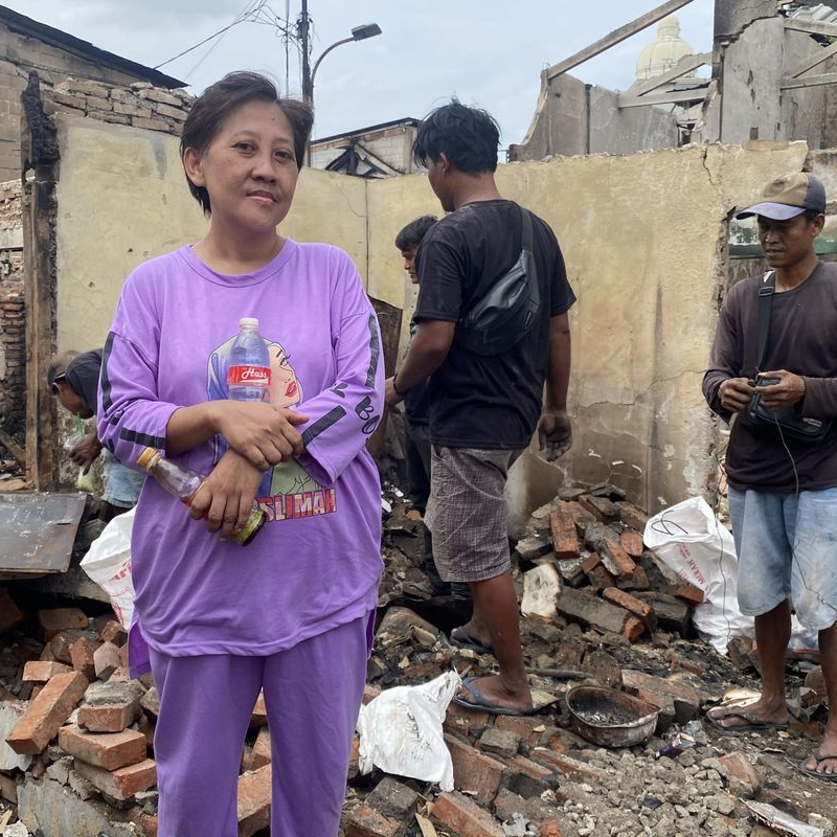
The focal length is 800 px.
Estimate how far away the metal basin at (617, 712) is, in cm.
311.1
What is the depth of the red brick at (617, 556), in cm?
464.8
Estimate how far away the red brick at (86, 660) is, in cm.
346.7
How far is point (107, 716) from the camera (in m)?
2.811
